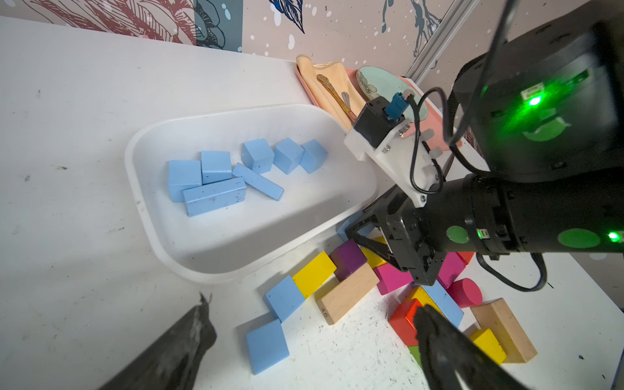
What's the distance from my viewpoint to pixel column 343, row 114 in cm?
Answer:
About 43.5 centimeters.
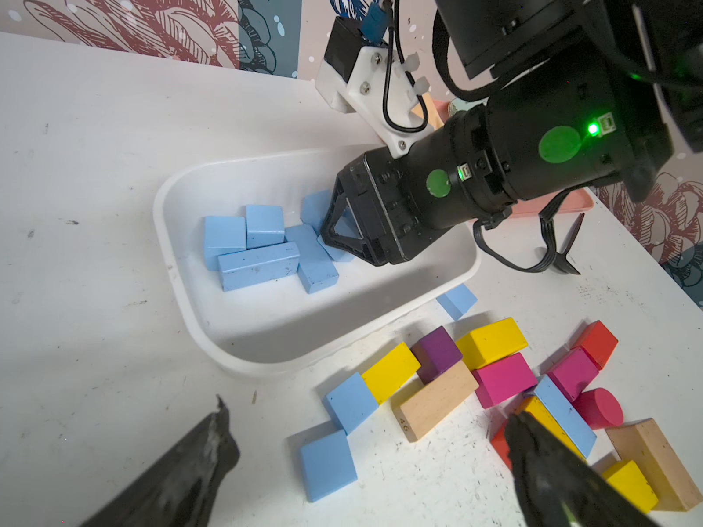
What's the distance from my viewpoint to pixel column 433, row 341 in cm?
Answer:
About 24.2 centimeters.
